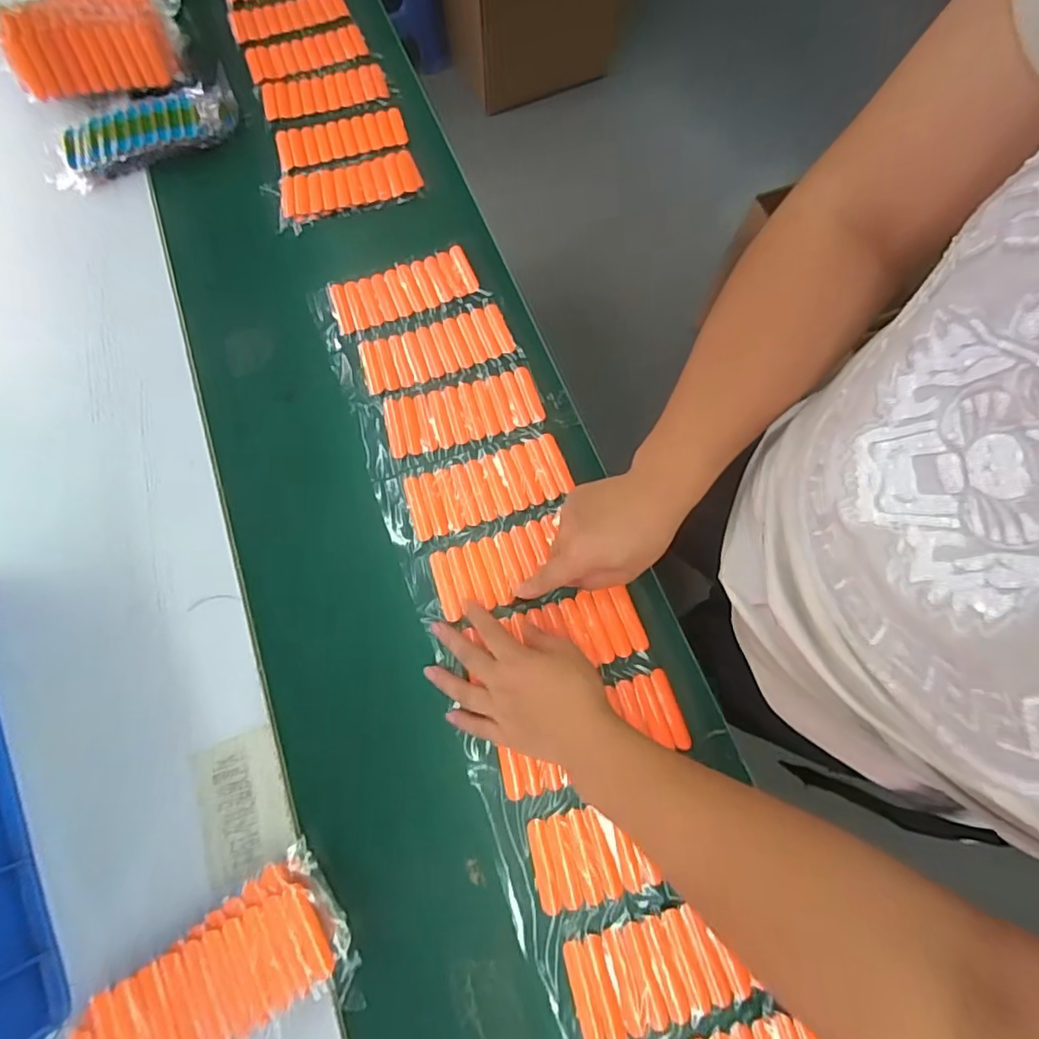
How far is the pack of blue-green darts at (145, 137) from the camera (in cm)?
68.0
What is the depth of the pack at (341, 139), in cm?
69.5
